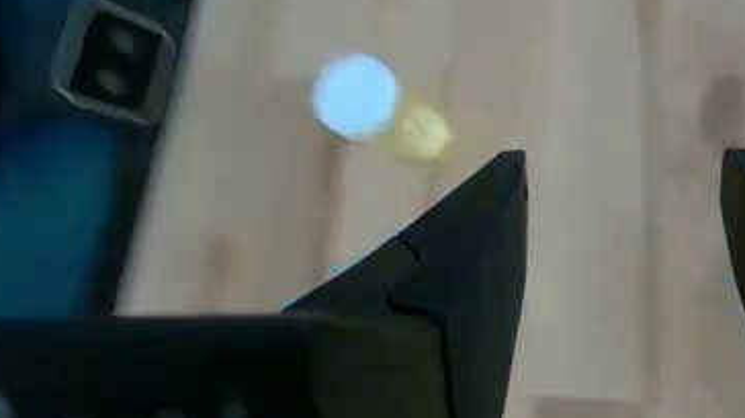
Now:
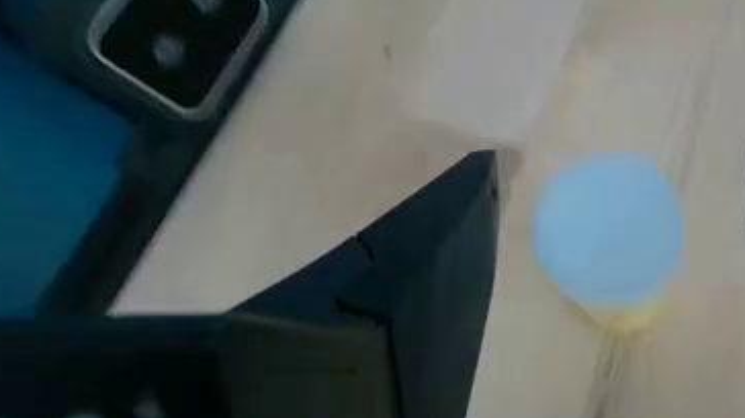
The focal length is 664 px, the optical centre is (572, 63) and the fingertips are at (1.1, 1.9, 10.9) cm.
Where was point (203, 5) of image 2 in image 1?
[122, 47]
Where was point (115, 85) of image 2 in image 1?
[86, 111]
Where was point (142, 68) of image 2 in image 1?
[101, 94]
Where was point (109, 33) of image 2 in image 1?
[74, 78]
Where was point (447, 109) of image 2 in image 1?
[302, 63]
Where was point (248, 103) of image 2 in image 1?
[177, 104]
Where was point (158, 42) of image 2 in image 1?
[101, 78]
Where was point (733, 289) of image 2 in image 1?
[490, 120]
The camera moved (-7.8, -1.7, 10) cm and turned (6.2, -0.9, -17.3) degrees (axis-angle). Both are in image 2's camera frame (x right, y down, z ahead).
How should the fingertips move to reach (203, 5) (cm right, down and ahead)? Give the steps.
Match in image 1: (122, 47)
Lens distortion: too large to triangulate
Depth: about 18.5 cm
Right of the camera = (x - centre x) * depth / focal length = (203 - 572) * 18.5 / 664 = -10.3 cm
Down from the camera = (y - centre y) * depth / focal length = (5 - 63) * 18.5 / 664 = -1.6 cm
Offset = (right, down, depth) - fingertips = (-10.3, -1.6, 18.5) - (1.1, 1.9, 10.9) = (-11.4, -3.5, 7.6) cm
Between the fingers? no
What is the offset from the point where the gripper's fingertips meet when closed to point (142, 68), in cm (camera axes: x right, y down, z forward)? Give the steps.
Match in image 1: (101, 94)
Lens distortion: too large to triangulate
Depth: about 17.2 cm
Right of the camera: about -11.3 cm
Down from the camera: about 0.1 cm
Offset = (right, down, depth) - fingertips = (-11.3, 0.1, 17.2) - (1.1, 1.9, 10.9) = (-12.4, -1.8, 6.3) cm
Between the fingers? no
